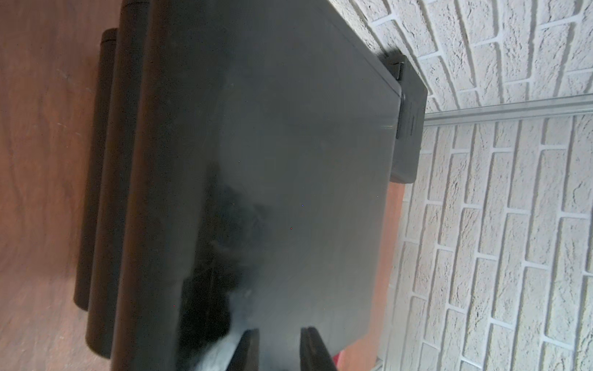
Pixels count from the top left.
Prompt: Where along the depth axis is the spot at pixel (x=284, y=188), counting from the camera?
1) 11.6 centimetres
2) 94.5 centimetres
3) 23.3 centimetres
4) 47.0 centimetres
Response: 1

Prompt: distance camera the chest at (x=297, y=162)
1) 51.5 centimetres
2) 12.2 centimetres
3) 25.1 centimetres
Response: 2

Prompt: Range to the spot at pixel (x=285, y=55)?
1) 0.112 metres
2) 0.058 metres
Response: 1

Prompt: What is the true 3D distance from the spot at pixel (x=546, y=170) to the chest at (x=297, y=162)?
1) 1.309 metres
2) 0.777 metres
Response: 2

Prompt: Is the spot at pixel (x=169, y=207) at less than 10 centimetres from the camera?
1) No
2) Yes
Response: 2

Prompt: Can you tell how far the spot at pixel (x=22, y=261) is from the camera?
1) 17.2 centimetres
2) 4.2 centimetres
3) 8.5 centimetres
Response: 1

